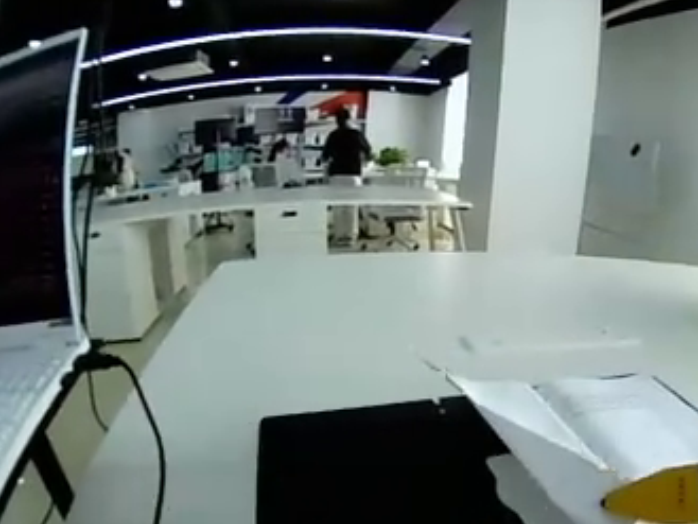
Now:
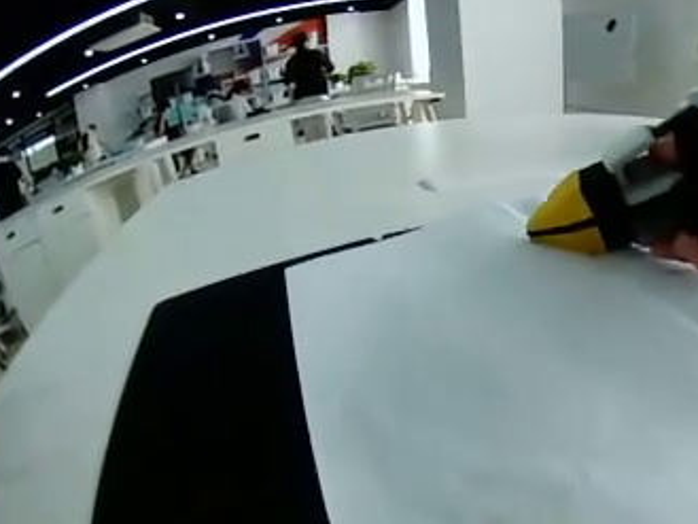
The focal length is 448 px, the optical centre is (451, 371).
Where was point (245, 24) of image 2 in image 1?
[291, 84]
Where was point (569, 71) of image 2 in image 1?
[590, 192]
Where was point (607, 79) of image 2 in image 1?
[625, 205]
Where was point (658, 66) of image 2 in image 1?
[676, 194]
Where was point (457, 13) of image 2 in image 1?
[495, 124]
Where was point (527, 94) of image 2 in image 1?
[547, 211]
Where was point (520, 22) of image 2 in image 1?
[552, 139]
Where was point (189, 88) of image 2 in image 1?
[230, 138]
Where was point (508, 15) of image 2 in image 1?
[541, 132]
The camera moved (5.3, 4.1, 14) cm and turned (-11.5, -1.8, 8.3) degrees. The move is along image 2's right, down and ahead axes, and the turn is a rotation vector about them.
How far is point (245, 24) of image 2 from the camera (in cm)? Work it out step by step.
Same point in image 1: (291, 84)
Lens distortion: too large to triangulate
Estimated depth ~ 424.5 cm
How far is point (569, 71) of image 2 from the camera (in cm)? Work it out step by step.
Same point in image 1: (590, 192)
Lens distortion: too large to triangulate
Estimated depth ~ 302.8 cm
